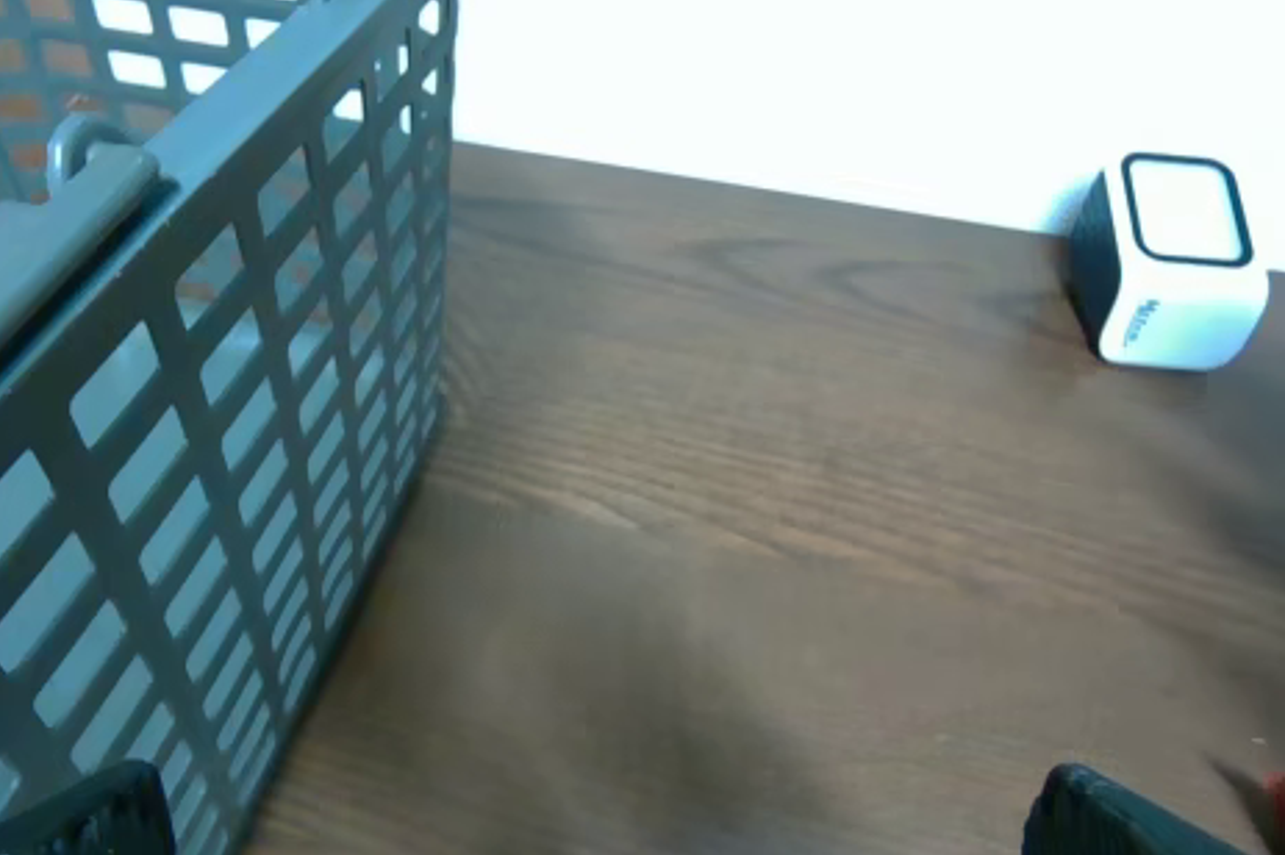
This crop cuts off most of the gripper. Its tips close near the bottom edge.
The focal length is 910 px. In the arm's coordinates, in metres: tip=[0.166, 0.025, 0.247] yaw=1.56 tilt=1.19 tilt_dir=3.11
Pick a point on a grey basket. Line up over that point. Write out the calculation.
Grey basket: at (45, 512)
Where the gripper would land: below the picture
Error right in the picture: about -0.093 m
Error up in the picture: about 0.062 m
Picture right, in the arm's axes = (cos(yaw), sin(yaw)) = (cos(1.56), sin(1.56)) = (0.011, 1.000)
Picture up, in the arm's axes = (-sin(yaw), cos(yaw)) = (-1.000, 0.011)
Move = error right * picture right + error up * picture up = -0.093 * (0.011, 1.000) + 0.062 * (-1.000, 0.011) = (-0.063, -0.092) m
Target = tip + move = (0.166, 0.025) + (-0.063, -0.092) = (0.103, -0.067) m
Distance to move = sqrt((-0.063)^2 + (-0.092)^2) = 0.112 m
Lined up to begin with (within 0.02 m)? 0.112 >= 0.02, so no
